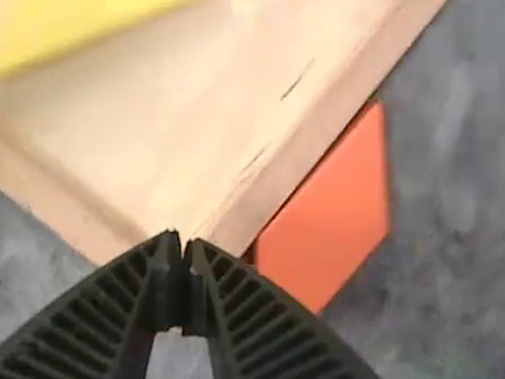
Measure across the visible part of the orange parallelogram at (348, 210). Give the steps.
Actual span ≈ 2.5 cm
Edge pixels: (308, 177), (382, 239)
Span in pixels = √((382 − 308)² + (239 − 177)²) = 97 px
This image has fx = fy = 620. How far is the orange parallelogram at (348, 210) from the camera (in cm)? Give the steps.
Depth = focal length × actual span ÷ span in pixels = 620 × 2.5 ÷ 97 = 16.0 cm
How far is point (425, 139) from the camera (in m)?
0.168
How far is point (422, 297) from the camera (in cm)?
16.9
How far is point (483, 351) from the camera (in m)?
0.170
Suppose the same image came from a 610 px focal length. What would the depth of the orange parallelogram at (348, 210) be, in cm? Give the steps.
Depth = focal length × actual span ÷ span in pixels = 610 × 2.5 ÷ 97 = 15.7 cm
